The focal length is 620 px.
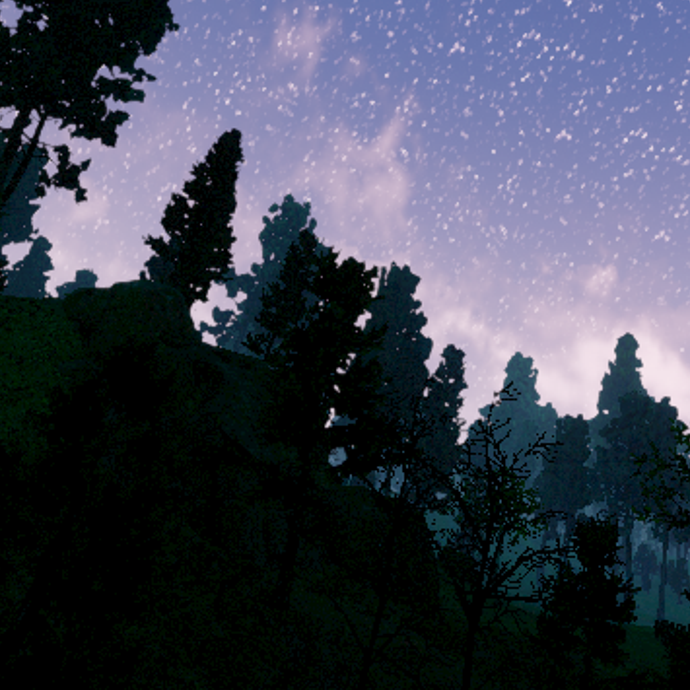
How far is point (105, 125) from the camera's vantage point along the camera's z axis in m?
53.0

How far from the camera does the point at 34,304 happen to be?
34.6m

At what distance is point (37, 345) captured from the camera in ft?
104

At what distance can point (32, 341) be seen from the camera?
31.7 m

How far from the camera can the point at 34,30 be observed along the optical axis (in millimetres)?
51424

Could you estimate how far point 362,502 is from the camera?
1383 inches

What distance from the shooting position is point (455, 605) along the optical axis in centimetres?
4227

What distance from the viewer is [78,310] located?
3442 centimetres

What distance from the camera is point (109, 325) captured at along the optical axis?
3271 cm
